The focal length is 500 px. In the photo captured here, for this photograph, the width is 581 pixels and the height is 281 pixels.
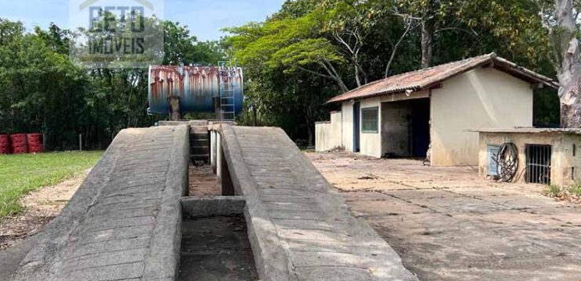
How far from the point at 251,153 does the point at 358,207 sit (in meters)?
1.74

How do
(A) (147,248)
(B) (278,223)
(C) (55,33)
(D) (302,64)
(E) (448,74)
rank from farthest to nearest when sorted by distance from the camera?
(C) (55,33)
(D) (302,64)
(E) (448,74)
(B) (278,223)
(A) (147,248)

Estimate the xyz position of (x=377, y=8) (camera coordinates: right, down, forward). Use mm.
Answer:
(3519, -5348, 20484)

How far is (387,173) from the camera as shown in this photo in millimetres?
12080

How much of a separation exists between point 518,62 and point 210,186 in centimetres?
1787

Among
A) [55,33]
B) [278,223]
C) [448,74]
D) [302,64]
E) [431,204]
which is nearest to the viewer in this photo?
[278,223]

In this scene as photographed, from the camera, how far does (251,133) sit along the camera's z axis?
27.4ft

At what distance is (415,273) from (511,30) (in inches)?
630

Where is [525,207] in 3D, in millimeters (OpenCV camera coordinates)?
(3370, 959, 7229)

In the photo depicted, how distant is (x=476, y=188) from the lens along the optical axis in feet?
30.5

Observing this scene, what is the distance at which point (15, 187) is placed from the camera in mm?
9561

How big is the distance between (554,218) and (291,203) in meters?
3.55

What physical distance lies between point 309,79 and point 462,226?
19.7 meters

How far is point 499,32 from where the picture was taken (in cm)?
1790

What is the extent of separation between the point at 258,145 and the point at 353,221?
307 cm

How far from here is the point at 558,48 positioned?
52.8 feet

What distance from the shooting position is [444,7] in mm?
18449

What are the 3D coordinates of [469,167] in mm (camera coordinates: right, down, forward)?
(4885, 735, 13699)

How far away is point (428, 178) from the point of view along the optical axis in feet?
36.0

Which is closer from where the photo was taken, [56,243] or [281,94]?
[56,243]

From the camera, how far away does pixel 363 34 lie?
22.7 meters

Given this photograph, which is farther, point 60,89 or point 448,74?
point 60,89

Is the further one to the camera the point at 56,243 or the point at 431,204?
the point at 431,204
